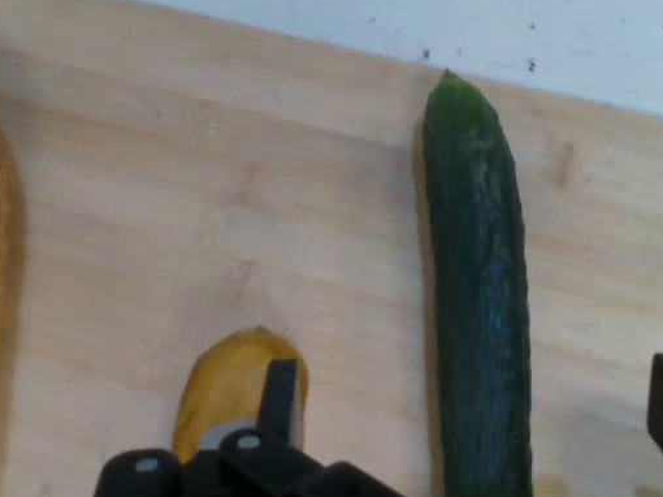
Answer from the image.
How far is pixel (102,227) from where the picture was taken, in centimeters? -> 39.2
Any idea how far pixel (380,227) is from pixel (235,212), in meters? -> 0.072
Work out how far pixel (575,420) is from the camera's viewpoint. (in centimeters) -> 34.1
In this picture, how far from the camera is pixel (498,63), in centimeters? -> 40.5
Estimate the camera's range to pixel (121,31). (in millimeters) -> 428
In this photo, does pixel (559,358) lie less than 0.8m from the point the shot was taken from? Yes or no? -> yes
